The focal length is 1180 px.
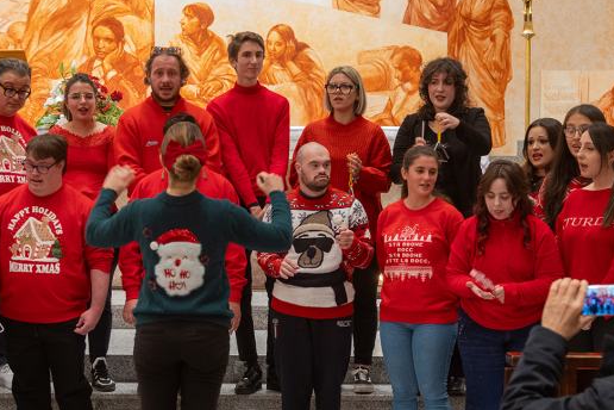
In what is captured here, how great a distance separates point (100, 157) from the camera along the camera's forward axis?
19.9 feet

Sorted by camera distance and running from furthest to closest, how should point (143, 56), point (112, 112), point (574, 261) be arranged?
point (143, 56)
point (112, 112)
point (574, 261)

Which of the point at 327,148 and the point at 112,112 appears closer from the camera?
the point at 327,148

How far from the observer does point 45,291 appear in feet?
17.8

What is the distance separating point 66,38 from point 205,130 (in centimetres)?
769

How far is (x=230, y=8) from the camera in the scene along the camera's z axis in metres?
13.1

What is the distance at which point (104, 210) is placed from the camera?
441 cm

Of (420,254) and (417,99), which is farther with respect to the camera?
(417,99)

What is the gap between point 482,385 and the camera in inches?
210

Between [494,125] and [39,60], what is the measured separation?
5.12m

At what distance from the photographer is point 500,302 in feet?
17.3

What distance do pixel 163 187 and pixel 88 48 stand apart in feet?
27.0

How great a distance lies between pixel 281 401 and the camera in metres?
6.02

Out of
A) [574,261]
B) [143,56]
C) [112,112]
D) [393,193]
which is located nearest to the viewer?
[574,261]

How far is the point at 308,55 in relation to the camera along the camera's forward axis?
1318cm

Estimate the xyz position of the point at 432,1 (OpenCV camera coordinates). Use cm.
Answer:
(140, -227, 1346)

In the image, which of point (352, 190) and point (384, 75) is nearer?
point (352, 190)

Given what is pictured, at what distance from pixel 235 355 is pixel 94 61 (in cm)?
705

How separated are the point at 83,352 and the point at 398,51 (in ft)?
27.3

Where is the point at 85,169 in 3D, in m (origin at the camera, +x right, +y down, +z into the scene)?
(-1.14, -0.18, 6.05)

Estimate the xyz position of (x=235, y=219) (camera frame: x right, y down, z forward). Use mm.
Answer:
(-263, 54, 4318)

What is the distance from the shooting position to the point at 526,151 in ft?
19.6

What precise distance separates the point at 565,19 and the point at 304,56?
3.11 meters
